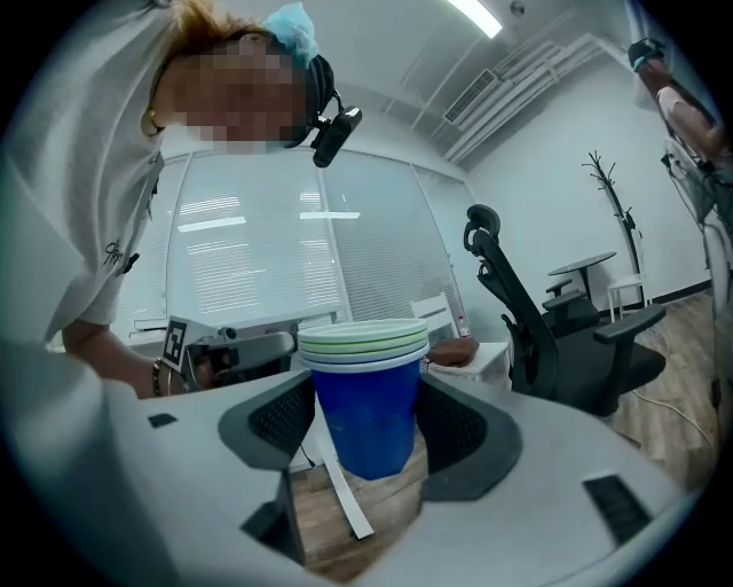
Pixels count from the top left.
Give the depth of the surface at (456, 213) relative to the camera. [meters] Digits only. 1.849
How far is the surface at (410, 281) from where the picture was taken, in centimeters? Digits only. 131.4
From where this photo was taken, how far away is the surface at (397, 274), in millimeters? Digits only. 1283
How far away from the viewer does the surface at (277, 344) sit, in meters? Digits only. 0.151
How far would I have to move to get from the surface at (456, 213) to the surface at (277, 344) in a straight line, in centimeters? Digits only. 226.5
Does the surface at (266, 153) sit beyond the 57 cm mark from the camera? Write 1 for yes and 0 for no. 1
